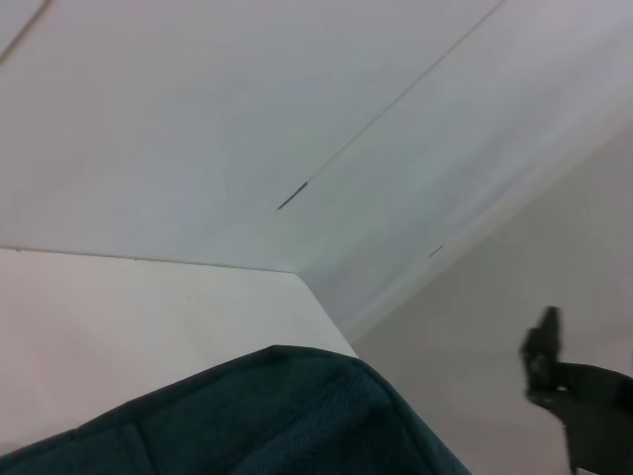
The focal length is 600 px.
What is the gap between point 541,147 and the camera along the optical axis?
1148mm

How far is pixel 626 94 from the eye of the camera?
1185mm

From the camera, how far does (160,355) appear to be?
1.697 ft

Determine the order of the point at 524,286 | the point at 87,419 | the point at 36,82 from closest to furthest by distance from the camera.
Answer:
the point at 36,82 → the point at 87,419 → the point at 524,286

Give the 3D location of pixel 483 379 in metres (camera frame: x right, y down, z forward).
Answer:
(0.453, 0.365, 1.589)

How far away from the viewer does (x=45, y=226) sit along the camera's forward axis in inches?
18.05

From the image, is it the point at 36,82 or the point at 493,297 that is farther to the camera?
the point at 493,297

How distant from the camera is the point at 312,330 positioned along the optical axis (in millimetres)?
826

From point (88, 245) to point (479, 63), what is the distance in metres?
0.451

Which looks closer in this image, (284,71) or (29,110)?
(29,110)

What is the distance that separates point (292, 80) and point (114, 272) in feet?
0.764

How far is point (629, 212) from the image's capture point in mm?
1495

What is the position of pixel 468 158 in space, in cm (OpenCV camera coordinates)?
(24.4, -12.7, 93.5)

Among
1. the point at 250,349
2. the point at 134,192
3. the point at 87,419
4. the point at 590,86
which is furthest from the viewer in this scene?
the point at 590,86

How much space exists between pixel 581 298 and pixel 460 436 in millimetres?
478

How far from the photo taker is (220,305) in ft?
2.170

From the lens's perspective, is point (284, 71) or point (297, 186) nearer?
point (284, 71)

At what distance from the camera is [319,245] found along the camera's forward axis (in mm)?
870

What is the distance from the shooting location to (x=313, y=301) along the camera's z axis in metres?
0.899

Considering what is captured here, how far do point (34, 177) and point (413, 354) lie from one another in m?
1.365

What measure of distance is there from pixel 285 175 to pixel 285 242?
178mm

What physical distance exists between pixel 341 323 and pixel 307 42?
39.42 inches

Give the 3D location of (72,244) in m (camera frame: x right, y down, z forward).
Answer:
(-0.196, 0.004, 0.501)
